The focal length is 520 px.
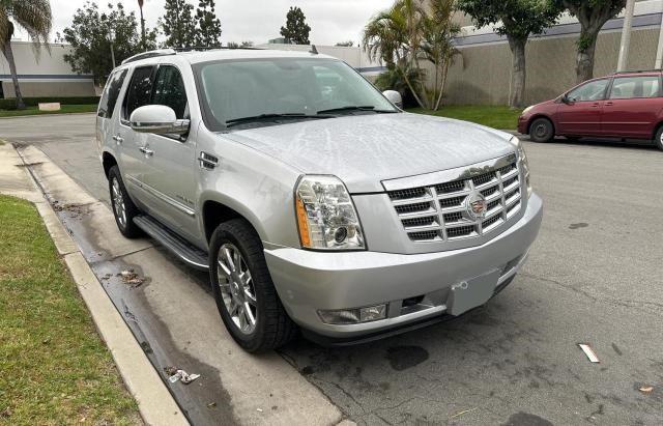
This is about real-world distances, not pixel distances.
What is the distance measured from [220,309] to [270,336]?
2.12 feet

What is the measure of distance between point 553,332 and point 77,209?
6650 millimetres

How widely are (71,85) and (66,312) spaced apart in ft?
179

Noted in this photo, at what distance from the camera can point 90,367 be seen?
306 centimetres

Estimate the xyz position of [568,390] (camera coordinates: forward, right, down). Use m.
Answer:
(2.84, 1.29, 0.96)

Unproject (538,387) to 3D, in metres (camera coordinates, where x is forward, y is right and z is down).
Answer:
(2.88, 1.14, 0.96)

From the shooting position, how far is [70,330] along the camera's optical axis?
3496 millimetres

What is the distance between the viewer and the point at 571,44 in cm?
2086

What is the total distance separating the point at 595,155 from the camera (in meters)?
10.8

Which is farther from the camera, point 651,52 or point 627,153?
point 651,52

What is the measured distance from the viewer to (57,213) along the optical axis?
7410 millimetres

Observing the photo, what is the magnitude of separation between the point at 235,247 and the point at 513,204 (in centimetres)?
173

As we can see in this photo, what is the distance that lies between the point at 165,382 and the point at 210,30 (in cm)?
7644

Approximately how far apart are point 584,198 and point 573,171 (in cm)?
222

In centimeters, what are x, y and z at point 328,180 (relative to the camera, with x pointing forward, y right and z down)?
(265, -1, -16)

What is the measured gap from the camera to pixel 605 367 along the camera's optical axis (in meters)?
3.04

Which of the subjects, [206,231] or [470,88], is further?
[470,88]

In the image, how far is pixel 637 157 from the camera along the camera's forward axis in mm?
10406

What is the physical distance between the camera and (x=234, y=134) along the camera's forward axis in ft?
11.2

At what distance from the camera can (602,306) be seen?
3811mm

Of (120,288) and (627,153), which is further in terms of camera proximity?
(627,153)

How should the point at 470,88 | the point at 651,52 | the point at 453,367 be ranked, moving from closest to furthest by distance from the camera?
the point at 453,367
the point at 651,52
the point at 470,88

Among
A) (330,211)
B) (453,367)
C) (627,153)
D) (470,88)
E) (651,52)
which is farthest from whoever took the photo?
(470,88)
